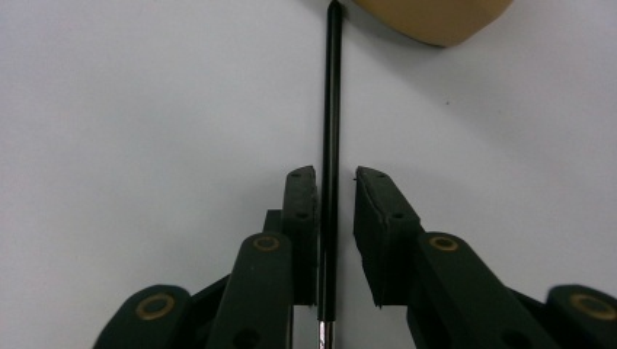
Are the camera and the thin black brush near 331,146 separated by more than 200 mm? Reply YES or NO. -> NO
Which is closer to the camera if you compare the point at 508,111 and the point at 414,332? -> point at 414,332
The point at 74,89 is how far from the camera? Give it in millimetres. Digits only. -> 118
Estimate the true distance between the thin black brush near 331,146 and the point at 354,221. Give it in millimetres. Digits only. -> 31
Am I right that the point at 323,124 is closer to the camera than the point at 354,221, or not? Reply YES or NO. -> NO
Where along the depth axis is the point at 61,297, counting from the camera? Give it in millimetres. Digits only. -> 108
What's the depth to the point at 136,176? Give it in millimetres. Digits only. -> 114
